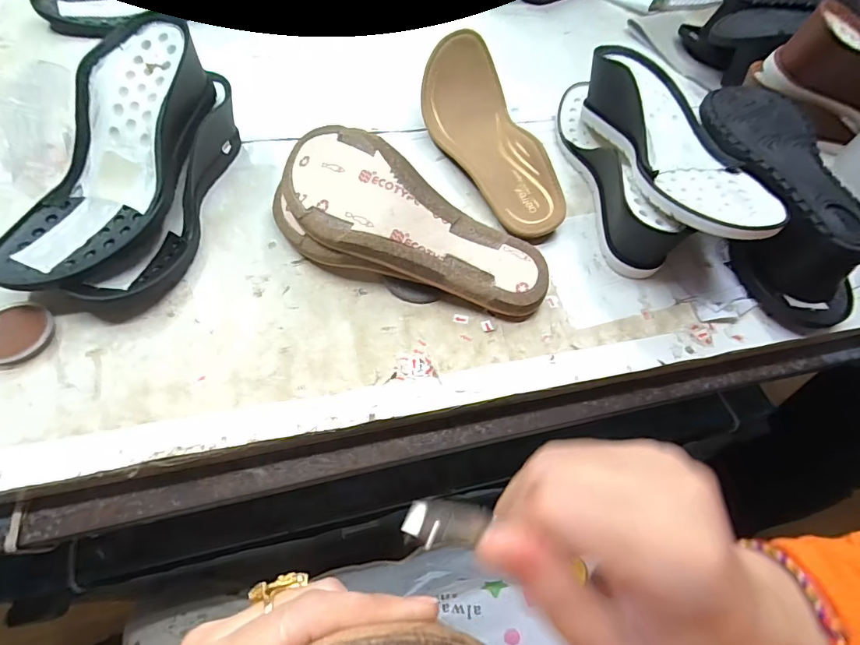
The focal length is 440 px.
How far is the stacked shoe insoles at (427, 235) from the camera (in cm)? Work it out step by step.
Edges: (279, 184), (547, 264)
True size ≈ 20.9 cm
Apparent size = √((547 - 279)² + (264 - 184)²) = 280 px
Depth = focal length × true size / apparent size = 440 × 20.9 / 280 = 32.8 cm
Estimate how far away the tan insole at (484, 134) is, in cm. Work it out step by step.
Edges: (436, 44), (543, 237)
True size ≈ 20.9 cm
Apparent size = √((543 - 436)² + (237 - 44)²) = 221 px
Depth = focal length × true size / apparent size = 440 × 20.9 / 221 = 41.6 cm
